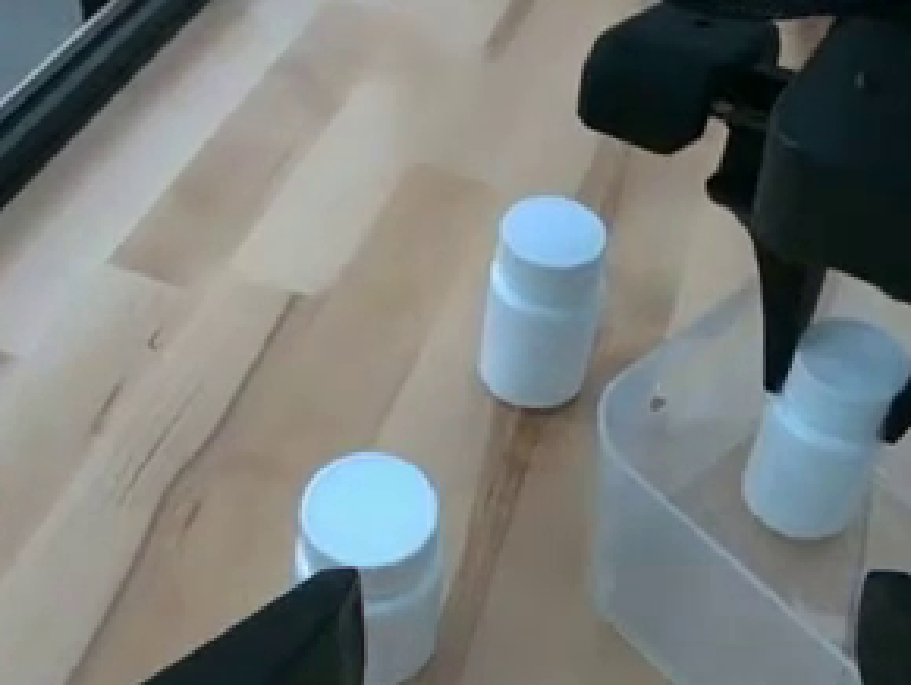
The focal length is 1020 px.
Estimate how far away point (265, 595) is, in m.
0.33
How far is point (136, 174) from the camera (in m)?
0.45
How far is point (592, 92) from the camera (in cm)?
28.2
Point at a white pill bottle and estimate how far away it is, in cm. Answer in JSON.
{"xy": [821, 435], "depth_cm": 34.0}
